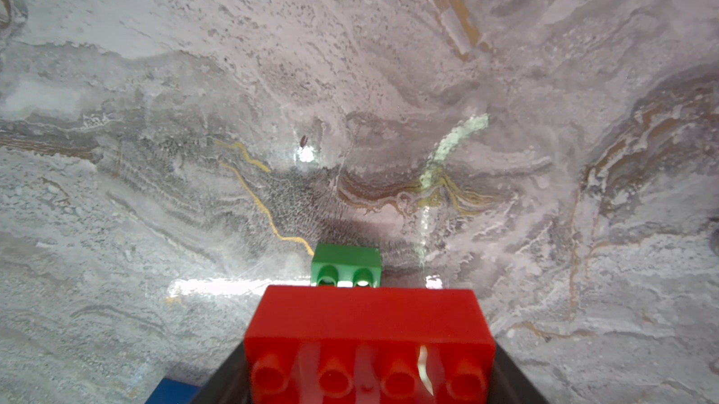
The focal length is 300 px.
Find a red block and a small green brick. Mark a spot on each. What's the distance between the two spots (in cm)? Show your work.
Red block: at (369, 318), depth ≈ 8.1 cm
Small green brick: at (347, 268), depth ≈ 13.7 cm
Offset across the image ≈ 1.0 cm
Depth offset = 13.7 − 8.1 = 5.6 cm
Straight-line distance = √(offset across the image² + depth offset²) = √(1.0² + 5.6²) = 5.7 cm
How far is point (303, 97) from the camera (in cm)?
14.0
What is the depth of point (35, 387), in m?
0.170
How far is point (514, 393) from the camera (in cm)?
6.5
